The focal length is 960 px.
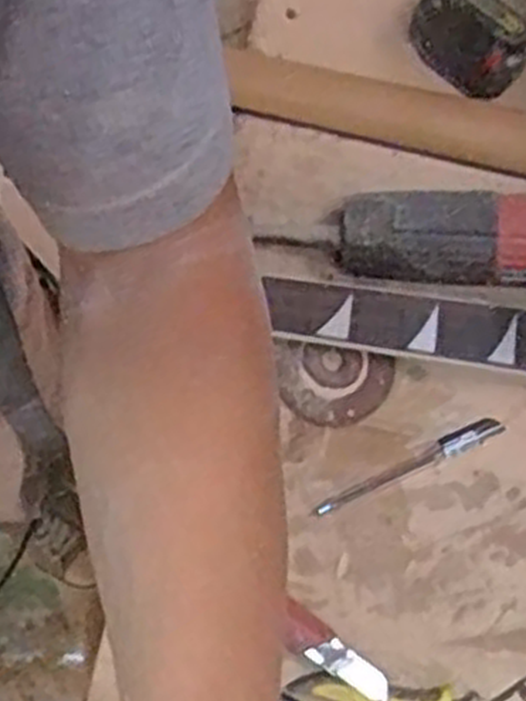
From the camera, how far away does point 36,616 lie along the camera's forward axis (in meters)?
1.282

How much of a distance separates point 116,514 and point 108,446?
2.3cm

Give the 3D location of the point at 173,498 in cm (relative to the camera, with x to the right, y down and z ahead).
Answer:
(-2.9, 4.7, 30.4)

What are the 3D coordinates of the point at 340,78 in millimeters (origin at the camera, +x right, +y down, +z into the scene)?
(59, -208, 730)

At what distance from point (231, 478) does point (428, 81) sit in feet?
1.649

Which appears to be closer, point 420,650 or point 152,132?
point 152,132

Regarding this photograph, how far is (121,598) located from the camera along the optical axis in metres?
0.310

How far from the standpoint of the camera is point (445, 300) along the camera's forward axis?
2.176ft

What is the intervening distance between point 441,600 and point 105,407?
388 millimetres

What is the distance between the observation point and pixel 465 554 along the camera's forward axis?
2.129 ft

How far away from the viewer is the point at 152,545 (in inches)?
11.92

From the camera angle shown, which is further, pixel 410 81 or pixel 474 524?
pixel 410 81

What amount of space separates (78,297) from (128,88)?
0.086m

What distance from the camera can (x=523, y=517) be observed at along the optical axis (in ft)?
2.160

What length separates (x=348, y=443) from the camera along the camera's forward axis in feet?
2.182

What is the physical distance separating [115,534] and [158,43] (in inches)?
6.18

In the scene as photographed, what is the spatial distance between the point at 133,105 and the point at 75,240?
55 mm

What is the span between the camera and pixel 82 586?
1.264 m

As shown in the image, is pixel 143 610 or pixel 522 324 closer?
pixel 143 610

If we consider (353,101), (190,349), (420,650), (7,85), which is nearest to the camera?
(7,85)

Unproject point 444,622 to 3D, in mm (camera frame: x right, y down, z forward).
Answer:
(119, 179, 636)

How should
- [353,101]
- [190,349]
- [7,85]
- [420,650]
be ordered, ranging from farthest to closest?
[353,101]
[420,650]
[190,349]
[7,85]

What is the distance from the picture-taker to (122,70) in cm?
27.8
